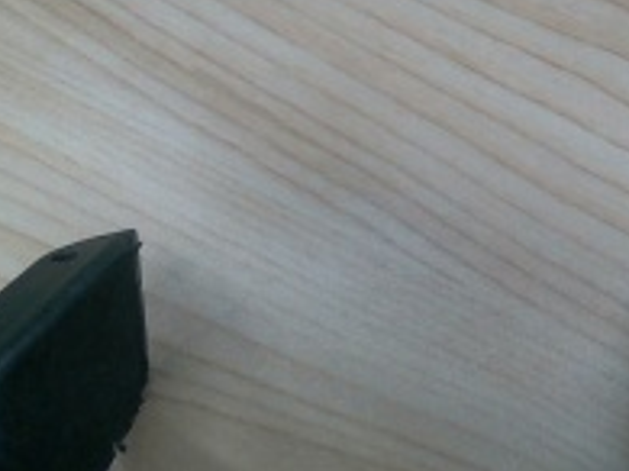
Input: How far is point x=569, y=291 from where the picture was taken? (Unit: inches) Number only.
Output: 4.1
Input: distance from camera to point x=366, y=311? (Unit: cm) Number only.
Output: 10.5
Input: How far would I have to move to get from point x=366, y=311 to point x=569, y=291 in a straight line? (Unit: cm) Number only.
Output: 3.1
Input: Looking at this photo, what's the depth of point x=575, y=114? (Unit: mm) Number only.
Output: 120
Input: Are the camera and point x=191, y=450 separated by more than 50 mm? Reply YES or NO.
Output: YES
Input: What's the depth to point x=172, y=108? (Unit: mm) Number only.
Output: 126
